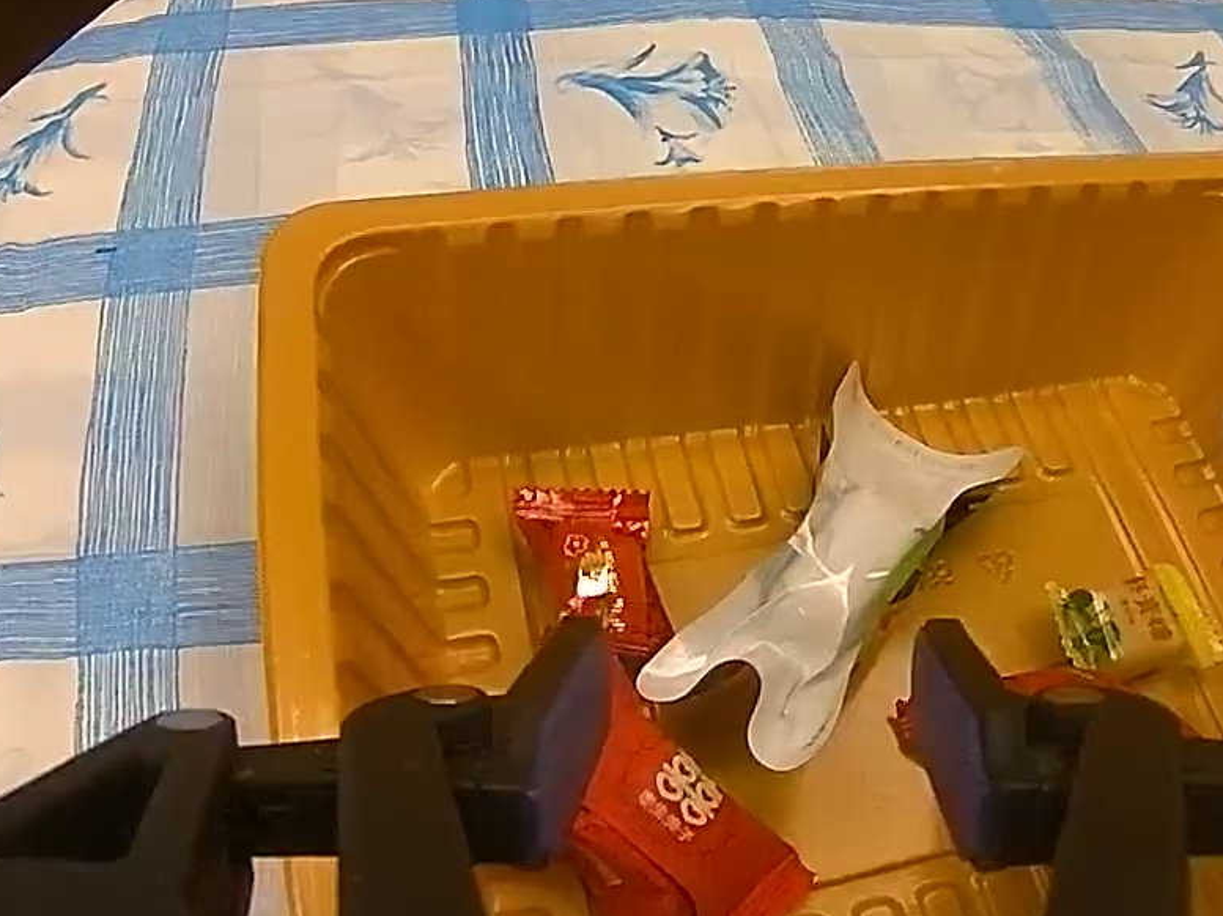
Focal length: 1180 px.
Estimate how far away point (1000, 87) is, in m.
0.440
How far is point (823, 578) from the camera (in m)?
0.253
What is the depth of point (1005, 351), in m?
0.324
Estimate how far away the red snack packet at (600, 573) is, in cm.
26.2
